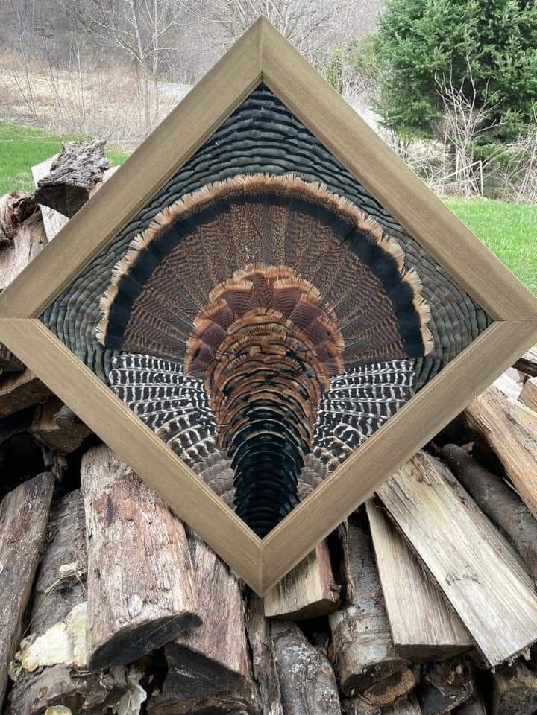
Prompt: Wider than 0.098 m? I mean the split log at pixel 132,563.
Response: yes

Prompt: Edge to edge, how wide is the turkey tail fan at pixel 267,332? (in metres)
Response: 0.46 m

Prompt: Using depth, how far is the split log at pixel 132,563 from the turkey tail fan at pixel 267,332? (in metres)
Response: 0.38 m

